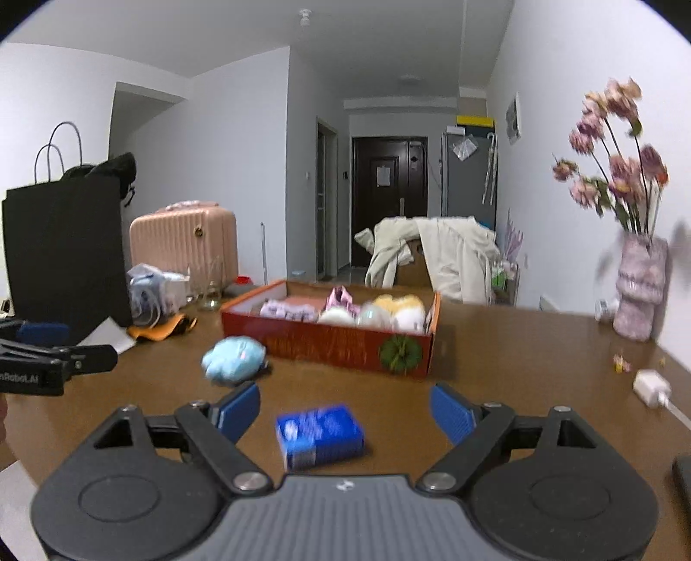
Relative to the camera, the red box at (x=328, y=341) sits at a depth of 0.44 m.
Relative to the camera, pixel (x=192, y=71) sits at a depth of 2.56 m.
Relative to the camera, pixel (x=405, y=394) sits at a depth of 0.39 m.
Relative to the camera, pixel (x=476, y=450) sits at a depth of 0.07 m.
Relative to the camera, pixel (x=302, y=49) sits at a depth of 2.45 m.
